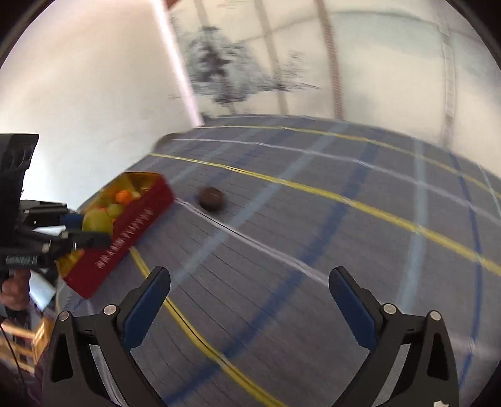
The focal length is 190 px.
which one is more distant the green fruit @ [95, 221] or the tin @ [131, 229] The tin
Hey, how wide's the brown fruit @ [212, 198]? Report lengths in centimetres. 4.3 centimetres
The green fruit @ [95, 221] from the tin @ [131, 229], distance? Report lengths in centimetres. 10.7 centimetres
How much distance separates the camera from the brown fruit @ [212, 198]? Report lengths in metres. 0.257 metres
